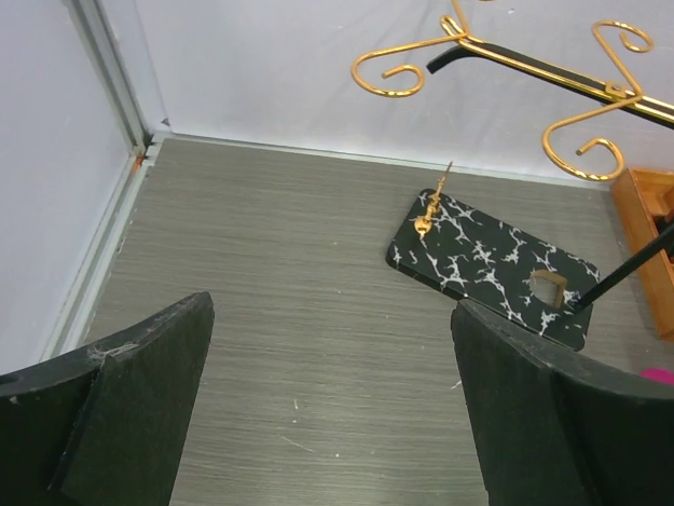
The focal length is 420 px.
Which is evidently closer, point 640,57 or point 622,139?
point 640,57

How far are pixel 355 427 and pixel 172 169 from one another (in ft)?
1.42

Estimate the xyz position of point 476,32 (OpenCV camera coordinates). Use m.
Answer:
(0.167, -0.264, 0.503)

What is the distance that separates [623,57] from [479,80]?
0.17m

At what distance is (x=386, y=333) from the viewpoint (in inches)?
19.97

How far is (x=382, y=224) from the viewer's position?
1.943 ft

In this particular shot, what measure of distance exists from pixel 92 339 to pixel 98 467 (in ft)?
1.51

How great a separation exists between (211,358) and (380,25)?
435 mm

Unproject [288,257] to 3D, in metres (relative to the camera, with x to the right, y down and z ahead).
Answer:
(-0.063, 0.006, 0.551)

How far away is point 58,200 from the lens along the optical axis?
0.50m

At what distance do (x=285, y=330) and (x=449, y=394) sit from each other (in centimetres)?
20.1

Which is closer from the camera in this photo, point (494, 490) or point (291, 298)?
point (494, 490)

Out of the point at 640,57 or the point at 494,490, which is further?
the point at 640,57

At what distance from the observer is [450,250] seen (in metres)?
0.56

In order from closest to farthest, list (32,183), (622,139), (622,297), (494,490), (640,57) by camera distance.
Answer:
(494,490)
(32,183)
(640,57)
(622,297)
(622,139)

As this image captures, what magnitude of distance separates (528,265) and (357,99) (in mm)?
324

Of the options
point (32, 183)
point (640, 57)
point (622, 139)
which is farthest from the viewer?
point (622, 139)

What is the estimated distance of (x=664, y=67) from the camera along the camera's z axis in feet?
1.71

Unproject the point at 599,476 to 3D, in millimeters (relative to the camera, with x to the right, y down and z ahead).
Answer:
(43, 36, 68)

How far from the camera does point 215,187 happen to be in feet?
1.97

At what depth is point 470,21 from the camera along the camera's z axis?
0.49 m

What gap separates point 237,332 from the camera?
49.1cm

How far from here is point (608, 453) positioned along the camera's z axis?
64mm
